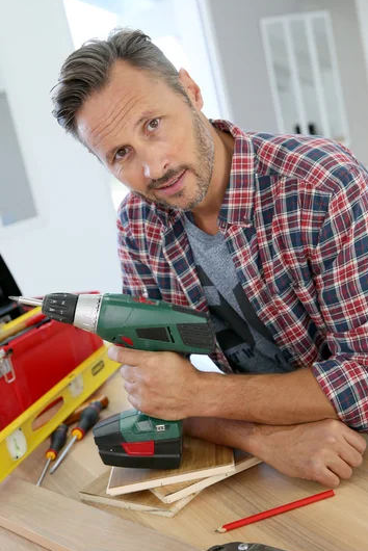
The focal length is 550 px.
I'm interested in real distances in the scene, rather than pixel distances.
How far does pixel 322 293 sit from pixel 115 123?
507 mm

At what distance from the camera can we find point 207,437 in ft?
3.30

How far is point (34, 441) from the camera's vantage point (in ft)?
3.81

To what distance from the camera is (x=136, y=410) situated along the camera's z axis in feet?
3.32

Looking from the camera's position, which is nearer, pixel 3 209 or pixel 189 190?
pixel 189 190

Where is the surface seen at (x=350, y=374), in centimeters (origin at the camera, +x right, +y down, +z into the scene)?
(28, 17, 94)

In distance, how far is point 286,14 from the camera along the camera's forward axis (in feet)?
17.3

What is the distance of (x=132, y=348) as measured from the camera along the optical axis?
101 cm

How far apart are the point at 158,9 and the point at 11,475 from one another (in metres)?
3.87

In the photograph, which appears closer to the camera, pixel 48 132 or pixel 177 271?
pixel 177 271

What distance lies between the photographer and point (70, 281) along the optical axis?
2.63 m

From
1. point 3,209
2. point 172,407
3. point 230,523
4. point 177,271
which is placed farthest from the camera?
point 3,209

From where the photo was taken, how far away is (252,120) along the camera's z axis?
460cm

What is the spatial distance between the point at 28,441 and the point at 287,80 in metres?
4.66

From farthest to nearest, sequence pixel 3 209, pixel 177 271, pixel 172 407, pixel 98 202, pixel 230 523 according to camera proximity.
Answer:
pixel 98 202 > pixel 3 209 > pixel 177 271 > pixel 172 407 > pixel 230 523

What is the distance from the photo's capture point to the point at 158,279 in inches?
52.3

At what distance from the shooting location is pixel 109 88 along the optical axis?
106cm

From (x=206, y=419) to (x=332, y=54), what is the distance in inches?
213

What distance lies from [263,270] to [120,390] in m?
0.51

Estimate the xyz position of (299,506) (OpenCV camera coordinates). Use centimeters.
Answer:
(17, 34, 83)

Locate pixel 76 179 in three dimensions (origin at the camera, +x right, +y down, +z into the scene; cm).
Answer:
(-52, -46, 262)

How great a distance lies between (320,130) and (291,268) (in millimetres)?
4703

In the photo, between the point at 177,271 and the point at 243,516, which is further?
the point at 177,271
